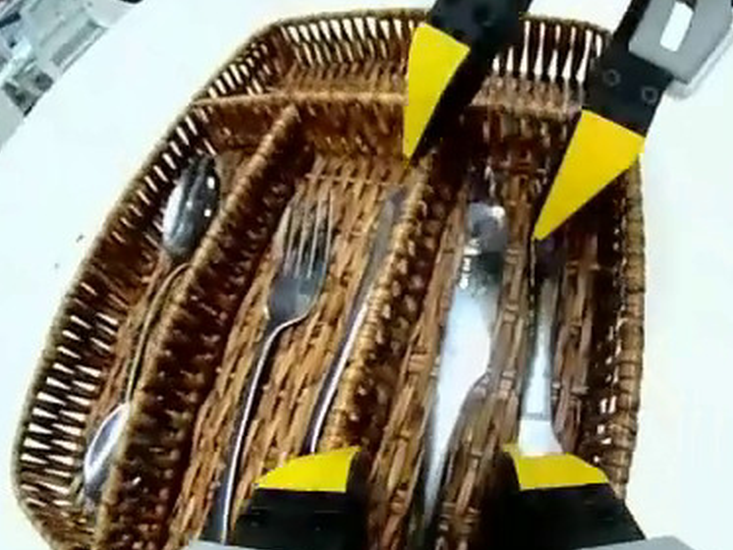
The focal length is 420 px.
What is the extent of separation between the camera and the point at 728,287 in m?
0.145

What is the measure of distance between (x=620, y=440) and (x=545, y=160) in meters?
0.138

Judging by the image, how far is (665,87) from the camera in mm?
89

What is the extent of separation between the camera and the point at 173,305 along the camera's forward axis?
0.526ft

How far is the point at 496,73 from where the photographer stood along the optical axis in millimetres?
243

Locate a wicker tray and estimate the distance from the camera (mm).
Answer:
(87, 332), 192 mm

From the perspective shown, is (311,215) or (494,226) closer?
(494,226)

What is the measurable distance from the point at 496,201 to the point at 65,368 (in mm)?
243

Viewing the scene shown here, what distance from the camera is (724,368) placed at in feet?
0.426

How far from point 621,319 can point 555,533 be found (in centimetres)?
7.5

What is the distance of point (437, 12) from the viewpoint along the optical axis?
114 millimetres

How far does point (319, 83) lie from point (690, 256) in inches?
10.46

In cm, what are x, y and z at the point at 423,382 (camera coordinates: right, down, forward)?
(2.2, 4.3, 16.2)

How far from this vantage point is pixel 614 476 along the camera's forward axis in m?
0.088

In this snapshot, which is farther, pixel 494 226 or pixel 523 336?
pixel 494 226

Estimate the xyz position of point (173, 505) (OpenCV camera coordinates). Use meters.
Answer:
(-0.093, 0.106, 0.158)

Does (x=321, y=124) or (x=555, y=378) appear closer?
(x=555, y=378)

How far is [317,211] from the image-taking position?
8.55 inches
